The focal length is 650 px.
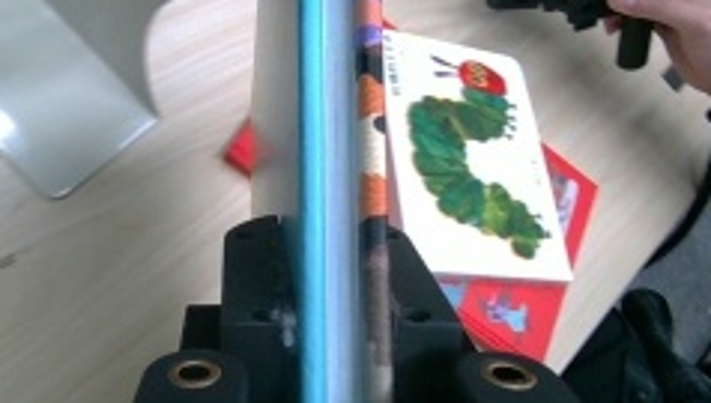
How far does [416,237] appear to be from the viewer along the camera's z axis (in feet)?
1.329

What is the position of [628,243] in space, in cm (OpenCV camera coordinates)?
(20.7, 3.3, 53.6)

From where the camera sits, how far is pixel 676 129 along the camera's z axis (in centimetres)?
63.0

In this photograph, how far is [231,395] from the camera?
0.219 ft

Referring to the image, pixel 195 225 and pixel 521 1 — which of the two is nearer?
pixel 195 225

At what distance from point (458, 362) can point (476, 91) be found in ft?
1.412

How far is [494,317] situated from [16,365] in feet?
0.941

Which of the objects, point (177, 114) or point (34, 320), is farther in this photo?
point (177, 114)

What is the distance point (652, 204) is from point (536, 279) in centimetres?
18.5

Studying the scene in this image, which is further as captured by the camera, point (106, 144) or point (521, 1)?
point (521, 1)

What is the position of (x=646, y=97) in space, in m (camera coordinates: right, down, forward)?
(0.255, -0.092, 0.627)

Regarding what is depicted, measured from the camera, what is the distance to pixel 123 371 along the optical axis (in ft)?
1.030

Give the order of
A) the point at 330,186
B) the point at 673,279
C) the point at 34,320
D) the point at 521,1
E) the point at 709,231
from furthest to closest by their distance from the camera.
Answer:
the point at 709,231 > the point at 673,279 > the point at 521,1 > the point at 34,320 > the point at 330,186

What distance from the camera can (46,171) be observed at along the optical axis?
33.1 cm

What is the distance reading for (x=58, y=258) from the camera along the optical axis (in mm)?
319

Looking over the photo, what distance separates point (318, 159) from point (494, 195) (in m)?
0.384

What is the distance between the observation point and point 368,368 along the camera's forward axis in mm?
72

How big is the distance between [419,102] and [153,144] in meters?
0.184

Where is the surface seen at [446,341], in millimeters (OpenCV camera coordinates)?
(11, 17, 80)

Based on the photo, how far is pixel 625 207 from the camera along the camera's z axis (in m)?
0.553

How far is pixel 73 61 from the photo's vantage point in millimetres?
363

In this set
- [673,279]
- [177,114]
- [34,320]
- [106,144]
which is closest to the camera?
[34,320]

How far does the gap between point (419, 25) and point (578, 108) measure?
15.5 centimetres
